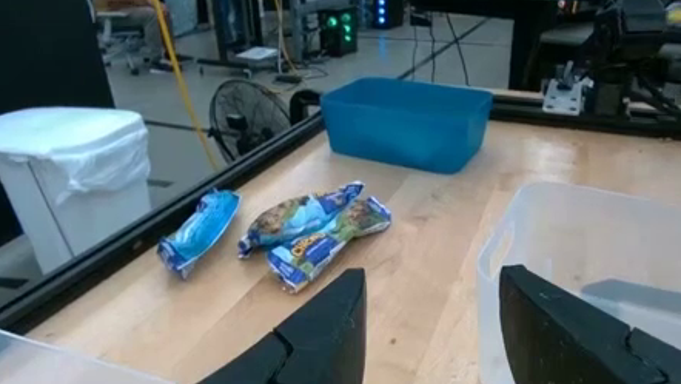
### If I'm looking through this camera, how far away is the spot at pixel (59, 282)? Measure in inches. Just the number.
14.9

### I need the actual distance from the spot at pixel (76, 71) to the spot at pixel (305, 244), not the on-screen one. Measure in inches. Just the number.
86.3

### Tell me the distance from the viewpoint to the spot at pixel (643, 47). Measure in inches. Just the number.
23.5

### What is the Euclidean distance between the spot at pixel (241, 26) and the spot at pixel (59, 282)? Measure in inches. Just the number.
168.6

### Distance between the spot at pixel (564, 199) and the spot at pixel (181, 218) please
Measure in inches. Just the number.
13.0

